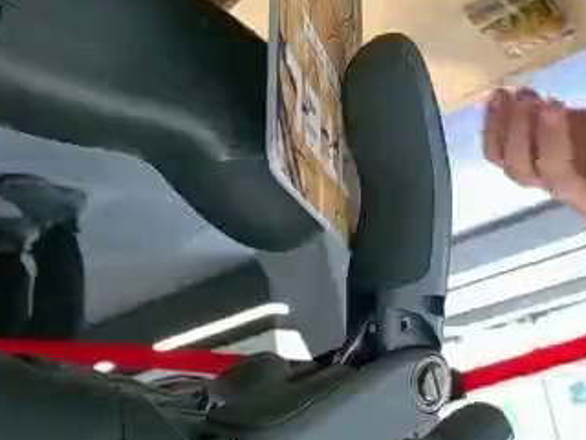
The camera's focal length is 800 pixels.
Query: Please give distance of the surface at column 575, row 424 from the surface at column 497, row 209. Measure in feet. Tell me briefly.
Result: approx 3.4 feet
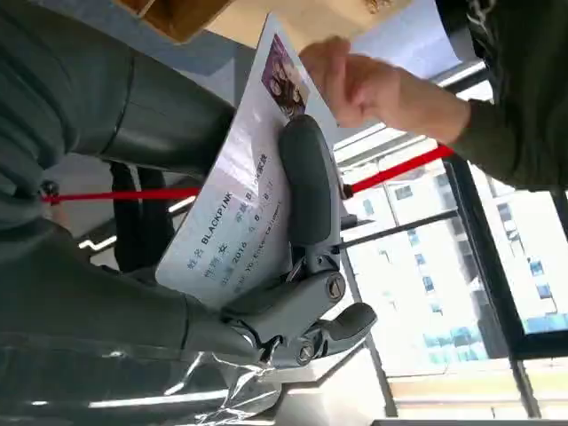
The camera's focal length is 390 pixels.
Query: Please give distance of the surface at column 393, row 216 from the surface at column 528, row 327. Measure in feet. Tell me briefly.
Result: approx 4.8 feet
